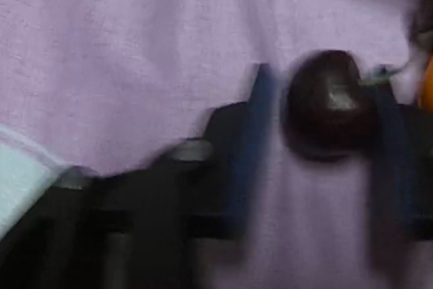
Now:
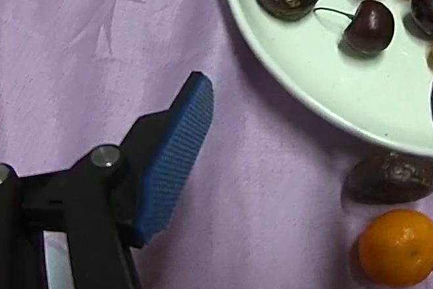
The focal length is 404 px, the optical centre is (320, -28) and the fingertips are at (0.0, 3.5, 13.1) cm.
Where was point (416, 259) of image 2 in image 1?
out of view
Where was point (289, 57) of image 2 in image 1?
out of view
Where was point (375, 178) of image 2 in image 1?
out of view
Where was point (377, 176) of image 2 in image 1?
out of view
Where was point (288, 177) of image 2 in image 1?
[331, 22]
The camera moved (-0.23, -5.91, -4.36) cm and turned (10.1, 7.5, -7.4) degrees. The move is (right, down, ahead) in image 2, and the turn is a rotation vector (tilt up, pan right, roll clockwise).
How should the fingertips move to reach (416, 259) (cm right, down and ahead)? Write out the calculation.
Same point in image 1: out of view, so can't triangulate
Depth ≈ 13.5 cm
Right of the camera ≈ 4.1 cm
Down from the camera ≈ 12.1 cm
From the fingertips = (right, down, depth) − fingertips = (4.1, 12.1, 13.5) − (0.0, 3.5, 13.1) = (4.1, 8.6, 0.4) cm
Would the fingertips close on that exact spot? no
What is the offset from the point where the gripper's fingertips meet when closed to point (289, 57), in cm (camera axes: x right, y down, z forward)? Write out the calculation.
Same point in image 1: out of view, so can't triangulate
Depth ≈ 21.5 cm
Right of the camera = (x − centre x) × depth / focal length = (289 − 320) × 21.5 / 404 = -1.6 cm
Down from the camera = (y − centre y) × depth / focal length = (57 − (-28)) × 21.5 / 404 = 4.5 cm
From the fingertips = (right, down, depth) − fingertips = (-1.6, 4.5, 21.5) − (0.0, 3.5, 13.1) = (-1.6, 1.0, 8.4) cm
Would the fingertips close on that exact spot? no
